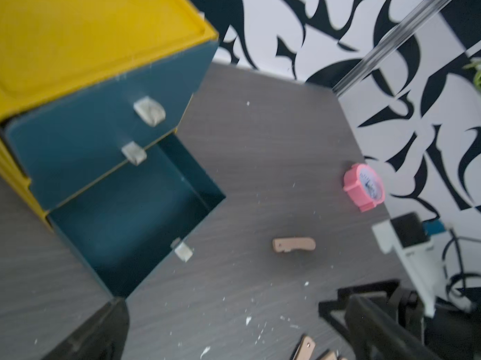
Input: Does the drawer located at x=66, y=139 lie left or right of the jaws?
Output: Left for the drawer located at x=66, y=139.
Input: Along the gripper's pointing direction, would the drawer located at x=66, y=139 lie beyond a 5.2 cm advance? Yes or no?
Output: yes
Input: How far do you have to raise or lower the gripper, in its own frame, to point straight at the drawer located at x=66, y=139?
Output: Move the gripper 3.9 cm up.
